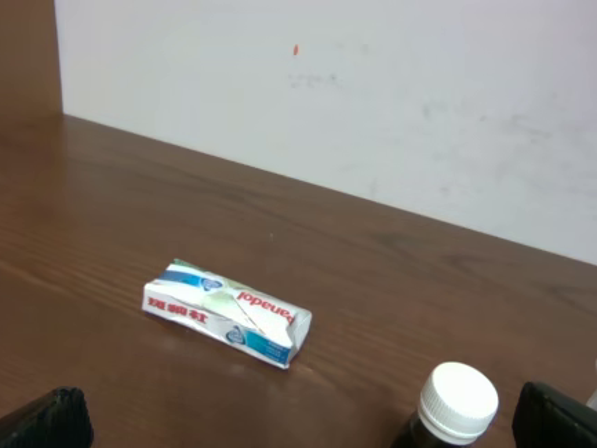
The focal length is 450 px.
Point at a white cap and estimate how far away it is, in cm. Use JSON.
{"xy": [458, 397], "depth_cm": 18.3}
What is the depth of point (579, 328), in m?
0.441
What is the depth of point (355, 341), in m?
0.370
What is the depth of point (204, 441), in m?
0.270
